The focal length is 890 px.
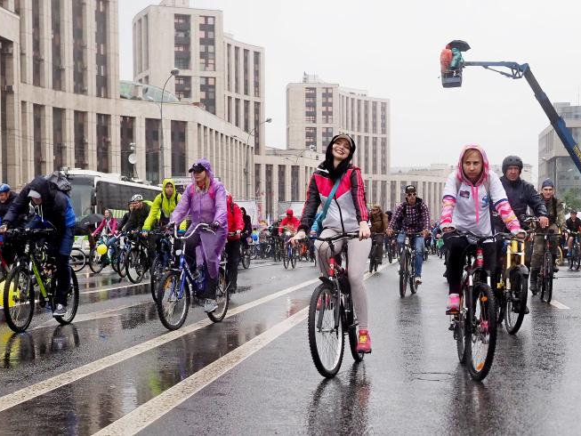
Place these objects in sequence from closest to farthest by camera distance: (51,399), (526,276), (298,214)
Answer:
(51,399) < (526,276) < (298,214)

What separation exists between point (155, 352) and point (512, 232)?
3137 millimetres

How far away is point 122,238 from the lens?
20.1 metres

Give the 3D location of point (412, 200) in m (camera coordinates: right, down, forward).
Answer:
(2.04, -0.29, 14.84)

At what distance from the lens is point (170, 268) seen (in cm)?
949

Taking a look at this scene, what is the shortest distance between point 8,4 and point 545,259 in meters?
51.2

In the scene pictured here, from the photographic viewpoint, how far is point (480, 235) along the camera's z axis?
22.2ft

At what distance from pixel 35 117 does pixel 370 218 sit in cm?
5747

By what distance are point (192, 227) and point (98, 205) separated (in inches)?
955

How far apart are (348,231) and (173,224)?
10.7ft

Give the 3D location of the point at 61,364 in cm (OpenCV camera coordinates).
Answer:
(-180, 115, 701)

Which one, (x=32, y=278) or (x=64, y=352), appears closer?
(x=64, y=352)

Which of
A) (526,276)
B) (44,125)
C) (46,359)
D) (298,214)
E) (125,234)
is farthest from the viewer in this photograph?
(44,125)

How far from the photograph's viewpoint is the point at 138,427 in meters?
4.83

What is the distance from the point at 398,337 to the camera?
8.55 m

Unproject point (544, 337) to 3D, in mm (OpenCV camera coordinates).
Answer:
(2416, 1136, 8398)

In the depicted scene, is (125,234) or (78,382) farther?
(125,234)

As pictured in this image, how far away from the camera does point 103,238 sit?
853 inches

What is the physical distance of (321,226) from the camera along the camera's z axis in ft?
22.8

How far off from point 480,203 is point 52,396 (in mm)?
3591

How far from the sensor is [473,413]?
512 cm

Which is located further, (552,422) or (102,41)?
(102,41)

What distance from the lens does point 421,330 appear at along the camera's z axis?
9.13 metres
